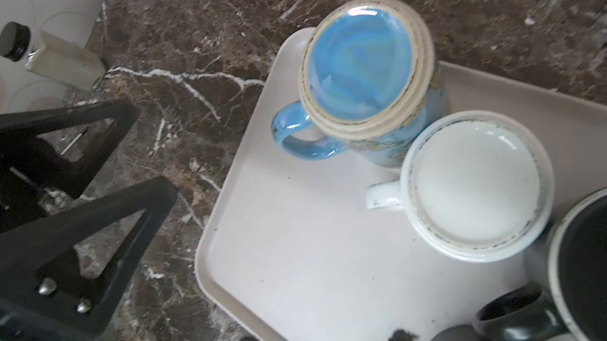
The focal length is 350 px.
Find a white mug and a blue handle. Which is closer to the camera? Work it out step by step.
White mug: pixel (475, 189), depth ≈ 19.5 cm
Blue handle: pixel (292, 120), depth ≈ 23.3 cm
Compare the depths: 19.5 < 23.3
Closer to the camera: white mug
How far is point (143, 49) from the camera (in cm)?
46.8
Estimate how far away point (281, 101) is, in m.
0.36
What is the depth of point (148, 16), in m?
0.48
